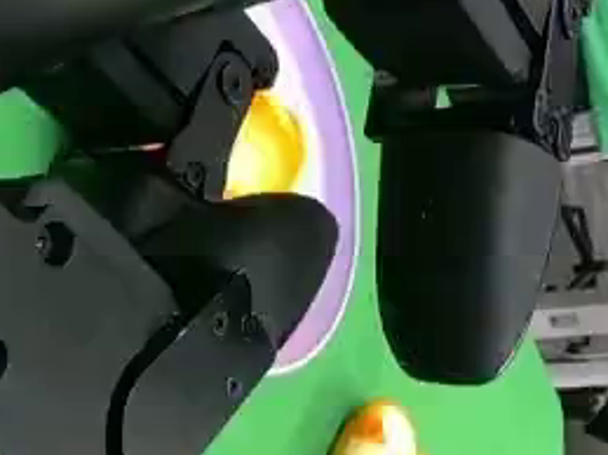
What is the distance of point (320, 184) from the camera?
474mm

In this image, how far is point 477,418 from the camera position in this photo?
664 millimetres

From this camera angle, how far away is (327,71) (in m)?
0.47

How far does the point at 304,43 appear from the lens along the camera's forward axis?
18.08 inches

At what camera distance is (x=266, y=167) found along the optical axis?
16.53 inches
